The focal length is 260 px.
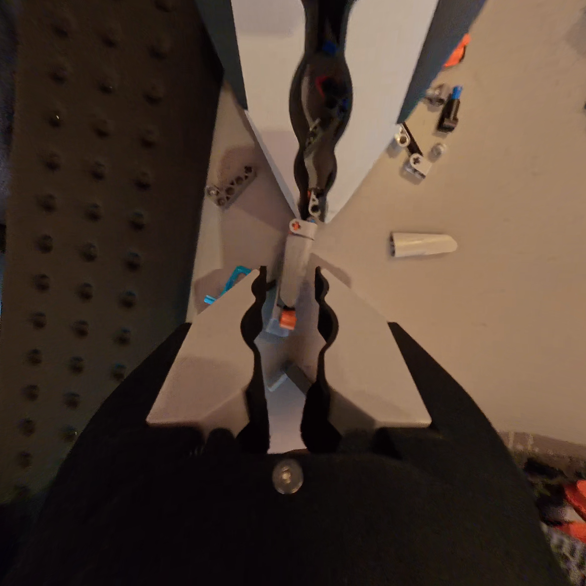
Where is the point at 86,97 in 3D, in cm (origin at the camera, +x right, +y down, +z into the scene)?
(-10.6, -10.0, 13.4)

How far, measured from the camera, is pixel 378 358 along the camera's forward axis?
8.0 centimetres

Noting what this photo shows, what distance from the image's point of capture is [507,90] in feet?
0.53

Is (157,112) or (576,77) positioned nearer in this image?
(157,112)

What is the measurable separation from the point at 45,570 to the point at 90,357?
0.436 feet

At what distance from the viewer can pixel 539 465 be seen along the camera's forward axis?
17.9cm

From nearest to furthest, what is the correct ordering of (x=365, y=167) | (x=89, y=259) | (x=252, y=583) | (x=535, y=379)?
1. (x=252, y=583)
2. (x=365, y=167)
3. (x=89, y=259)
4. (x=535, y=379)

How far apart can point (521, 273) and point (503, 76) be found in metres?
0.12

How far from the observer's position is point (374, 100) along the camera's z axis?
9.9cm

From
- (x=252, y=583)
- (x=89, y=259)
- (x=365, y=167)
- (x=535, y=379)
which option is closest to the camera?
(x=252, y=583)

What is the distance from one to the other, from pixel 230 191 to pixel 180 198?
0.099 feet

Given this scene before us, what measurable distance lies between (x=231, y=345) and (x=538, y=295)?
20.5cm

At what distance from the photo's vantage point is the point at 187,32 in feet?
0.44

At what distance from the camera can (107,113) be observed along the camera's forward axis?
0.443ft

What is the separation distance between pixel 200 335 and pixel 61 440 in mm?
144

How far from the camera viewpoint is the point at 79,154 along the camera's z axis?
137 mm

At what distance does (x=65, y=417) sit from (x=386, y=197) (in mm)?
233

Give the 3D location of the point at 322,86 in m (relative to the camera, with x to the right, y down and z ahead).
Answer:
(0.015, -0.107, 0.137)

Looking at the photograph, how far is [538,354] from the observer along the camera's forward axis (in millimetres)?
179

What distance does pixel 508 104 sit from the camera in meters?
0.16

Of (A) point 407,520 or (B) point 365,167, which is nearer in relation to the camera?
(A) point 407,520

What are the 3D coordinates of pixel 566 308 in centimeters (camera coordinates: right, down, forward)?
(18.2, 1.0, 17.7)

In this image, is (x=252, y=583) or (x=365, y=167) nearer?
(x=252, y=583)
